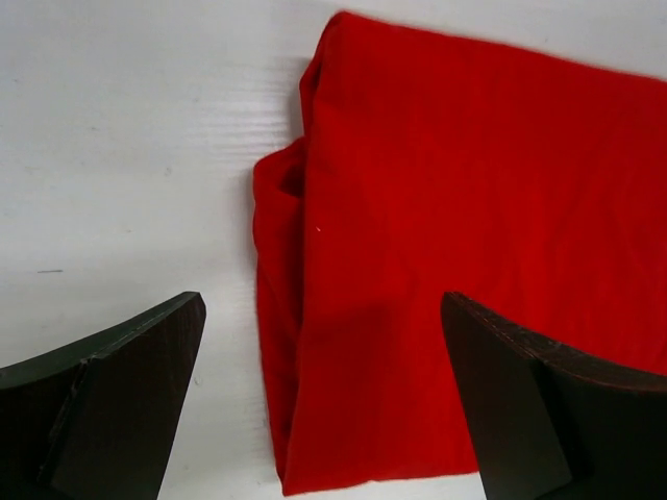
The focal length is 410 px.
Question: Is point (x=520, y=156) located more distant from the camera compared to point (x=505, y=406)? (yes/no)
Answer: yes

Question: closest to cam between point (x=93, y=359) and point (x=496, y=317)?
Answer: The closer one is point (x=93, y=359).

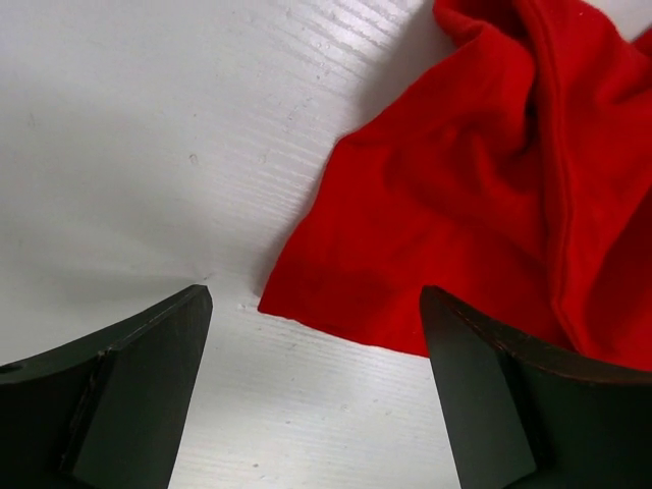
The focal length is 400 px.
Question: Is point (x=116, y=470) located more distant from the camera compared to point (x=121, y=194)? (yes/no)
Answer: no

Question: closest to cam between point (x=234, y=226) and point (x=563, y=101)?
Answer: The closer one is point (x=563, y=101).

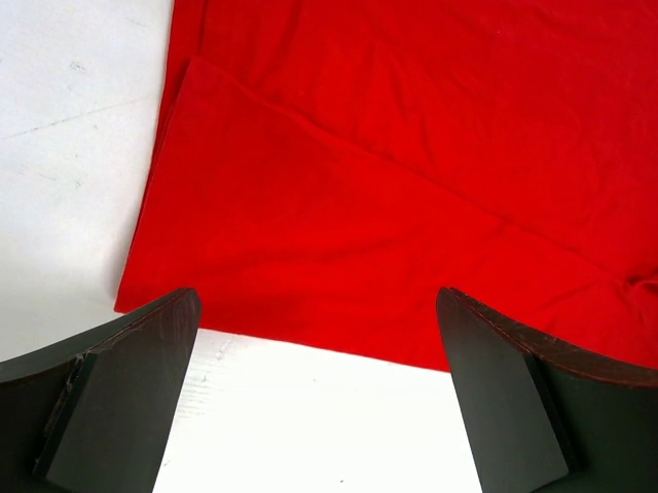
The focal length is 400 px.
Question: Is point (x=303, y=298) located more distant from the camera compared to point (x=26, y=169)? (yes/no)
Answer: yes

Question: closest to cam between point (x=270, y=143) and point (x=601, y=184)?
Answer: The closer one is point (x=270, y=143).

